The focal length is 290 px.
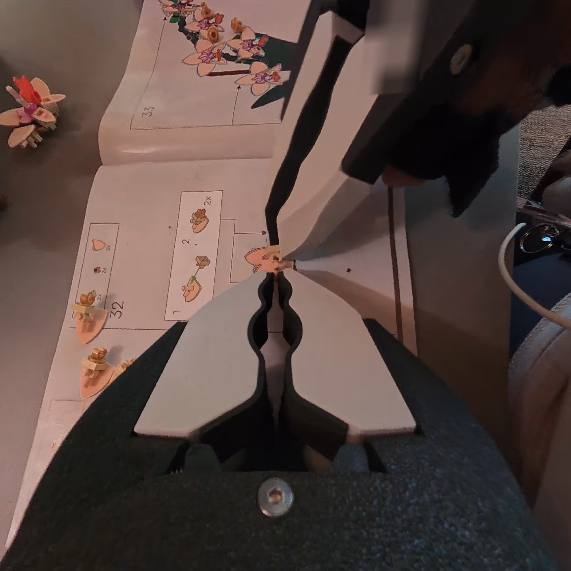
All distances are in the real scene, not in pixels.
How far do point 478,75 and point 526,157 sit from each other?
1093 millimetres

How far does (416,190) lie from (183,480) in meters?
0.163

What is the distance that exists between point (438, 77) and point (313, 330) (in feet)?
0.237

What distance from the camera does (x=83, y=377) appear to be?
13.8 centimetres

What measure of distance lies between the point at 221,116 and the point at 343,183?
119 millimetres

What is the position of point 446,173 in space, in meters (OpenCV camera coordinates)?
(0.057, -0.040, 0.108)

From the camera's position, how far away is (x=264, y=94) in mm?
182

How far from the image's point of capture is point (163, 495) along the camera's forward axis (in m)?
0.048

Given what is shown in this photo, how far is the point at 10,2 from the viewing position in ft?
0.786

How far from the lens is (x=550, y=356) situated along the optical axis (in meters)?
0.129

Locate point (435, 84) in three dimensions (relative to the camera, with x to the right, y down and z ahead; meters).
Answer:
(0.037, -0.049, 0.075)

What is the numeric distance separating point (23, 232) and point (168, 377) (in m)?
0.167

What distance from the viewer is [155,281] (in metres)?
0.154

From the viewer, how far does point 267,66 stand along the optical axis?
7.67 inches

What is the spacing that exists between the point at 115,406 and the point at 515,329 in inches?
6.54

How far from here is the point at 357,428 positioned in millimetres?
63

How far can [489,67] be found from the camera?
0.083 metres

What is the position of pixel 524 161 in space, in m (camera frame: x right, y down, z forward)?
(0.684, -0.353, 0.884)
